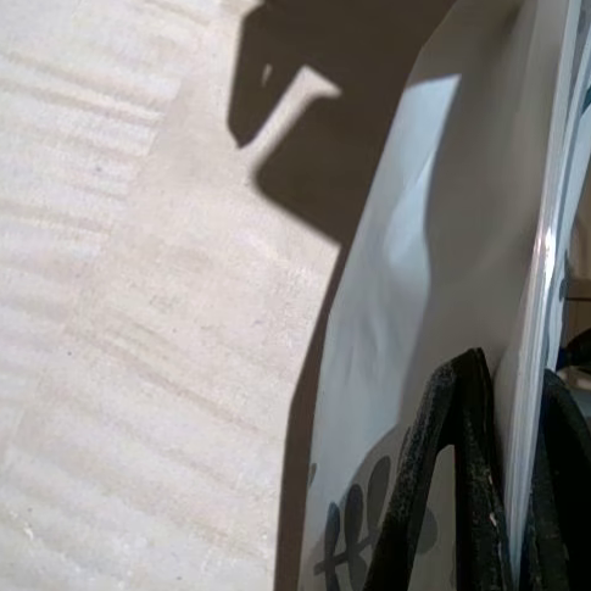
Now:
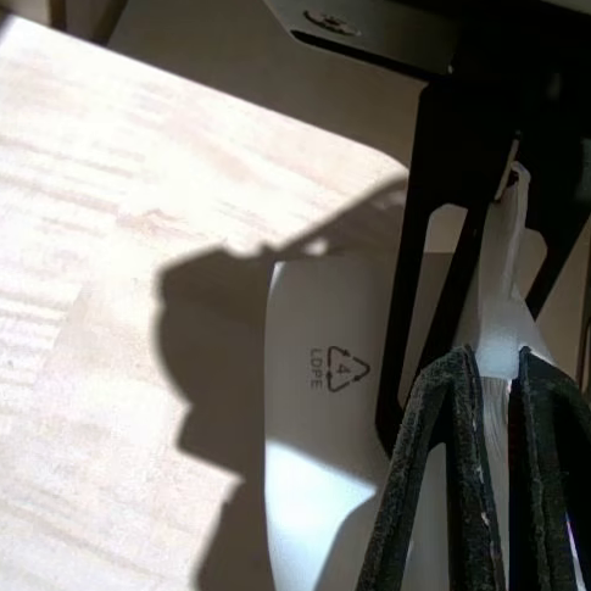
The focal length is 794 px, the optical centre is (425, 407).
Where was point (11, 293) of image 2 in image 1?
[99, 83]
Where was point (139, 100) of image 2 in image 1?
out of view
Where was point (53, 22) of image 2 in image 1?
out of view
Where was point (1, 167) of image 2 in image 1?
out of view
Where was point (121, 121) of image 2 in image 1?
out of view
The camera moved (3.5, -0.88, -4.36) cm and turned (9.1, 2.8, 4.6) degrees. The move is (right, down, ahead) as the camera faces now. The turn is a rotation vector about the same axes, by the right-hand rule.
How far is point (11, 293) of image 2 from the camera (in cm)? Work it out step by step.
In image 1: (99, 83)
Lens distortion: small
Corrected for the turn = (99, 83) rotated by (-9.1, -2.8, -4.6) degrees = (50, 244)
Parallax in y = 244 - 293 = -49 px
Pixels from centre = 244 - 407 = -163 px
Depth = (focal length × move down - pixels from centre × move ahead) / parallax = (794 × (-0.88) - (-163) × (-4.36)) / (-49) = (-698.72 - 710.68) / (-49) = -1409.4 / (-49) = 28.8 cm
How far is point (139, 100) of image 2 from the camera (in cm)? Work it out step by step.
In image 1: out of view, so can't triangulate
Depth ≈ 34.7 cm
